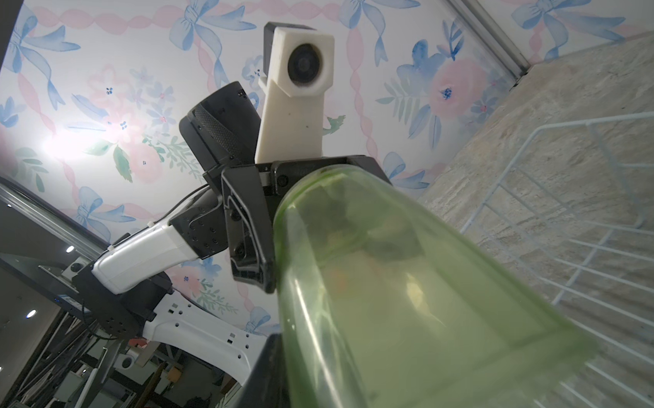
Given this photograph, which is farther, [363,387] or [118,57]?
[118,57]

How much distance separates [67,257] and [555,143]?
1.084m

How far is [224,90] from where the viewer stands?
22.0 cm

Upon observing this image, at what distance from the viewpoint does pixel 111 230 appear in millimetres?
654

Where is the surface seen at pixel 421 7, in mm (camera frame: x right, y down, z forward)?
(217, -428, 619)

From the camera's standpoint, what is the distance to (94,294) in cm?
33.9

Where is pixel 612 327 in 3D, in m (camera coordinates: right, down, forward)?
(0.255, 0.104, 0.261)

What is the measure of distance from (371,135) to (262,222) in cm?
59.2

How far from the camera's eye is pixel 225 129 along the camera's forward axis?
218 mm

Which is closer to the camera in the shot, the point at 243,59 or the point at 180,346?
the point at 180,346

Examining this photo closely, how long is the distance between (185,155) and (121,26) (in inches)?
11.26

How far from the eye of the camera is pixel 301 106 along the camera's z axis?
0.168 m

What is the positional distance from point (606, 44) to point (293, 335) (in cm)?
68.5

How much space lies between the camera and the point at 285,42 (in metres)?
0.140

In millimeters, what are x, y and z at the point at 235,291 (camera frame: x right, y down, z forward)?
(-271, 239, 742)

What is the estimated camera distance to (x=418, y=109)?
0.674 metres

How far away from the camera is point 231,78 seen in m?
0.588

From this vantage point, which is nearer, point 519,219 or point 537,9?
point 519,219

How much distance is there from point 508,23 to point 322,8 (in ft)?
1.331

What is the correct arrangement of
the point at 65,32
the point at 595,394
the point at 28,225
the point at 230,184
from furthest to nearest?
the point at 28,225, the point at 65,32, the point at 595,394, the point at 230,184

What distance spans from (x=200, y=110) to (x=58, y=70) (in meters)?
0.634

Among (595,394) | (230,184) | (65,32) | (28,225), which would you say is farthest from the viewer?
(28,225)

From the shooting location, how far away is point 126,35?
53.4cm
